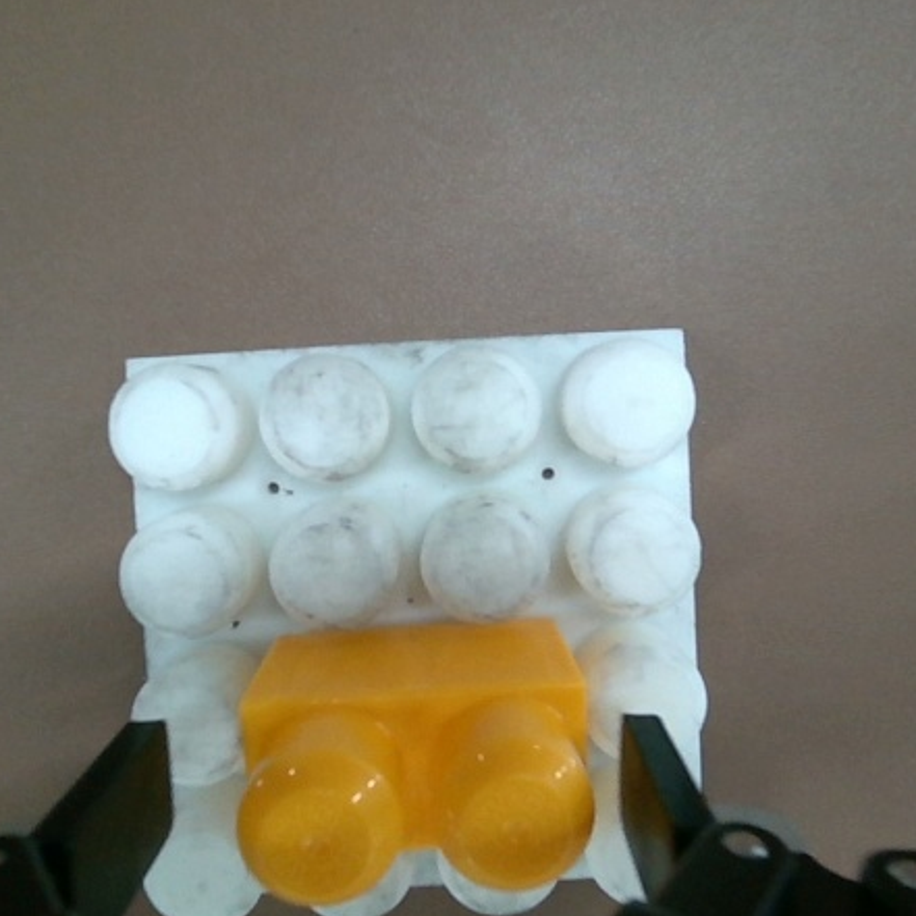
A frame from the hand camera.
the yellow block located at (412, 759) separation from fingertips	2 cm.
